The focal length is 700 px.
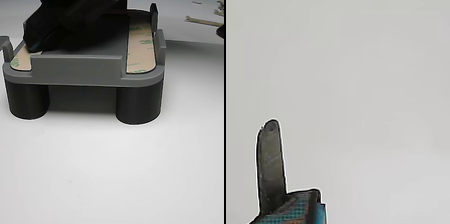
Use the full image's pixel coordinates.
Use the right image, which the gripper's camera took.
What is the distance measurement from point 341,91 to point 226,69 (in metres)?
0.059

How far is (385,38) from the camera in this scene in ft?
0.975

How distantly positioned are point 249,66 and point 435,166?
97mm

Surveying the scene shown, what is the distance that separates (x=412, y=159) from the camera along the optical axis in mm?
275

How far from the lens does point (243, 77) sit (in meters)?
0.311

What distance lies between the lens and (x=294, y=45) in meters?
0.307

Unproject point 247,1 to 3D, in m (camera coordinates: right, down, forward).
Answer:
(-0.043, -0.052, 0.326)

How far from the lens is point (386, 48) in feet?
0.967

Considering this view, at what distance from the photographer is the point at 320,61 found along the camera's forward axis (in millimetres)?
299

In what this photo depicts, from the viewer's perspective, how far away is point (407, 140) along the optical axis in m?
0.278

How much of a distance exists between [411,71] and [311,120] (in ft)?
0.151

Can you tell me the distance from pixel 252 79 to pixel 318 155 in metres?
0.052

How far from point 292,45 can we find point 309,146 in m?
0.050

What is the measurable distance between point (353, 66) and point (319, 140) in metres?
0.036

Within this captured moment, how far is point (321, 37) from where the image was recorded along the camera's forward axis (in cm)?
30.4

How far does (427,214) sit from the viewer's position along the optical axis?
26.6 cm

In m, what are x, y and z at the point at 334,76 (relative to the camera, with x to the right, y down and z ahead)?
(-0.001, -0.015, 0.295)

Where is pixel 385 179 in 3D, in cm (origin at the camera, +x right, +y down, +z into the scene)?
(1.9, 2.6, 27.3)
